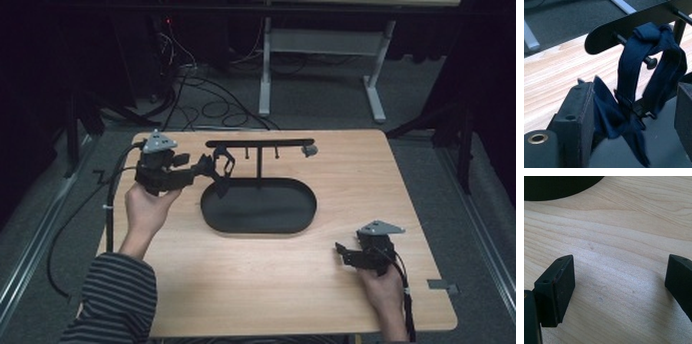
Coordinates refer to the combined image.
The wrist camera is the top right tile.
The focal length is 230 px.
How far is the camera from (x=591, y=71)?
0.409m

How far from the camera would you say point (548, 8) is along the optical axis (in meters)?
1.743

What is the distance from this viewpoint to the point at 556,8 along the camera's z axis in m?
1.743

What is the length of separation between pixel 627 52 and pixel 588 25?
150.5 centimetres

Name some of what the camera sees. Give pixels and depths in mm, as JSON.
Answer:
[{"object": "navy strap", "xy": [637, 73], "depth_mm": 159}]

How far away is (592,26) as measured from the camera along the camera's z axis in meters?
1.598

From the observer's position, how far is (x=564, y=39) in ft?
4.932

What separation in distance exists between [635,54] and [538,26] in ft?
5.152

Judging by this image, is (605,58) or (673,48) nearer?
(673,48)

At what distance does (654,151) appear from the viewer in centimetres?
30.5

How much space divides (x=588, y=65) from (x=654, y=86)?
0.808 feet

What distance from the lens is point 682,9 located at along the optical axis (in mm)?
204

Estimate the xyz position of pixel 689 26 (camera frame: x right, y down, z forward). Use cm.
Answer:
(17.9, -12.6, 49.8)

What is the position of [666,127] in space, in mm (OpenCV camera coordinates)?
(85, 64, 329)

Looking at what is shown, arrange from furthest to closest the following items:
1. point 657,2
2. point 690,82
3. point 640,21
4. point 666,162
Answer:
point 657,2, point 690,82, point 666,162, point 640,21

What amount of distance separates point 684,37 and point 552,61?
0.271m

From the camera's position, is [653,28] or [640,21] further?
[640,21]

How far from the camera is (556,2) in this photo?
5.919ft
